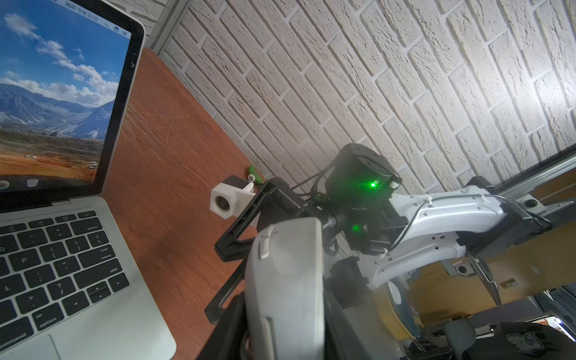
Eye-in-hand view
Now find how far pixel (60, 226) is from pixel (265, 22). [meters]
0.596 m
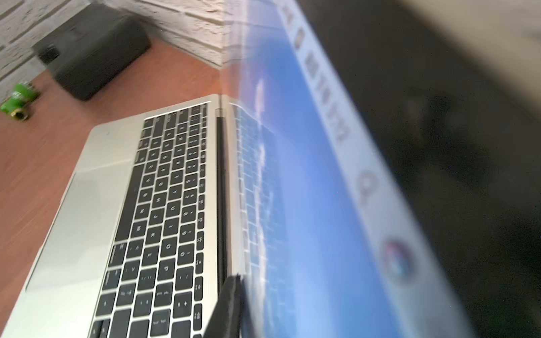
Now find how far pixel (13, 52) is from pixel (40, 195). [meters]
0.505 m
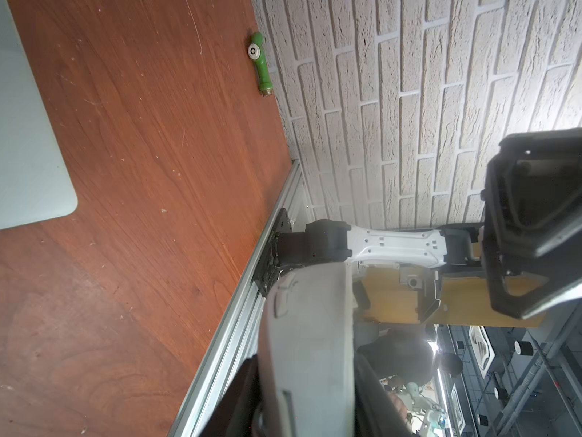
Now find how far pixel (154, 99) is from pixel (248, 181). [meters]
0.189 m
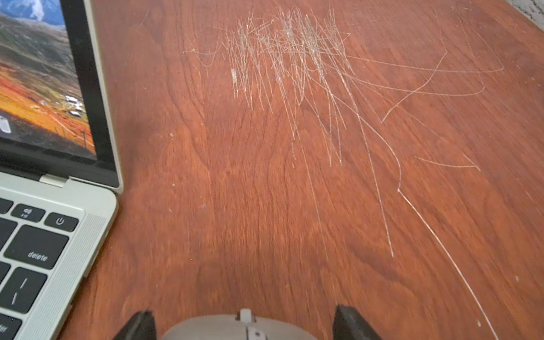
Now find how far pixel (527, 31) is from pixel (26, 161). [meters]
0.488 m
